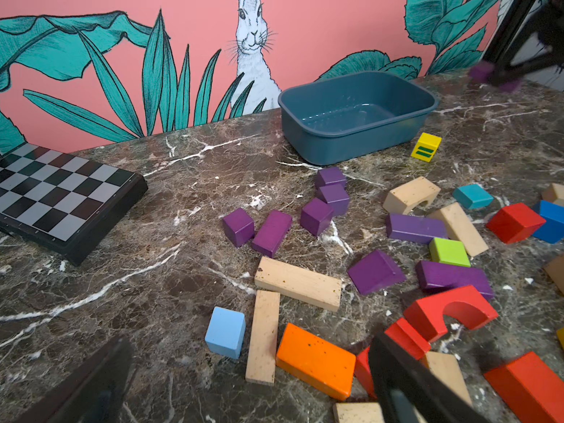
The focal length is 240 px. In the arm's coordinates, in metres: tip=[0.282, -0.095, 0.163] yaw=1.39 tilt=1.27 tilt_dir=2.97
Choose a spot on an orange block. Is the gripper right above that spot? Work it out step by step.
Orange block: at (309, 357)
Going straight down, the gripper lands at: (259, 412)
Offset right in the image: about 0.042 m
Offset up in the image: about 0.029 m
Image right, in the arm's axes = (cos(yaw), sin(yaw)) = (cos(1.39), sin(1.39)) = (0.180, 0.984)
Image up, in the arm's axes = (-sin(yaw), cos(yaw)) = (-0.984, 0.180)
Move = offset right * image right + offset up * image up = 0.042 * (0.180, 0.984) + 0.029 * (-0.984, 0.180) = (-0.021, 0.047) m
Goal = tip + move = (0.282, -0.095) + (-0.021, 0.047) = (0.261, -0.048) m
Length of the move = sqrt((-0.021)^2 + 0.047^2) = 0.051 m
Lined up (within 0.02 m)? 0.051 >= 0.02, so no
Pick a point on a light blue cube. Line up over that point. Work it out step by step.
Light blue cube: at (226, 326)
Going straight down, the gripper lands at: (259, 412)
Offset right in the image: about -0.026 m
Offset up in the image: about 0.053 m
Image right, in the arm's axes = (cos(yaw), sin(yaw)) = (cos(1.39), sin(1.39)) = (0.180, 0.984)
Image up, in the arm's axes = (-sin(yaw), cos(yaw)) = (-0.984, 0.180)
Move = offset right * image right + offset up * image up = -0.026 * (0.180, 0.984) + 0.053 * (-0.984, 0.180) = (-0.057, -0.016) m
Goal = tip + move = (0.282, -0.095) + (-0.057, -0.016) = (0.225, -0.111) m
Length of the move = sqrt((-0.057)^2 + (-0.016)^2) = 0.059 m
Lined up before moving (within 0.02 m)? 0.059 >= 0.02, so no
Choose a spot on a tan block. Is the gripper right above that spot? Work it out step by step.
Tan block: at (417, 191)
Going straight down, the gripper lands at: (259, 412)
Offset right in the image: about 0.213 m
Offset up in the image: about 0.204 m
Image right, in the arm's axes = (cos(yaw), sin(yaw)) = (cos(1.39), sin(1.39)) = (0.180, 0.984)
Image up, in the arm's axes = (-sin(yaw), cos(yaw)) = (-0.984, 0.180)
Move = offset right * image right + offset up * image up = 0.213 * (0.180, 0.984) + 0.204 * (-0.984, 0.180) = (-0.162, 0.246) m
Goal = tip + move = (0.282, -0.095) + (-0.162, 0.246) = (0.120, 0.151) m
Length of the move = sqrt((-0.162)^2 + 0.246^2) = 0.295 m
Lined up (within 0.02 m)? 0.295 >= 0.02, so no
